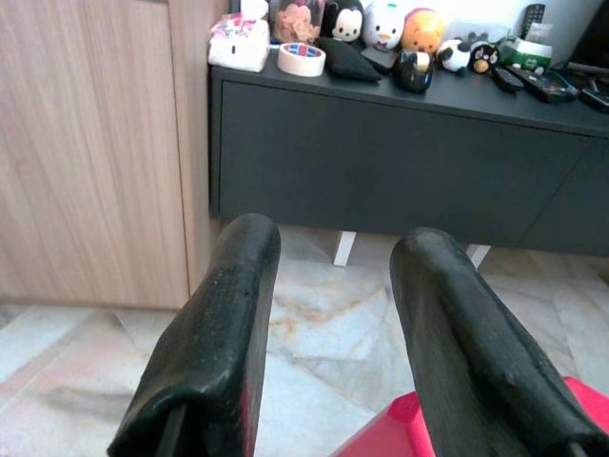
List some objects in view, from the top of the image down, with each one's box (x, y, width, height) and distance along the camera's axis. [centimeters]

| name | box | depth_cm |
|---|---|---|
| wooden cabinet | [0, 0, 207, 308] | 63.2 |
| orange round figurine | [402, 8, 42, 45] | 93.7 |
| penguin figurine | [436, 38, 35, 37] | 90.9 |
| panda figurine | [469, 42, 31, 32] | 95.9 |
| masking tape roll | [278, 43, 47, 34] | 71.5 |
| black remote control | [493, 68, 31, 24] | 90.2 |

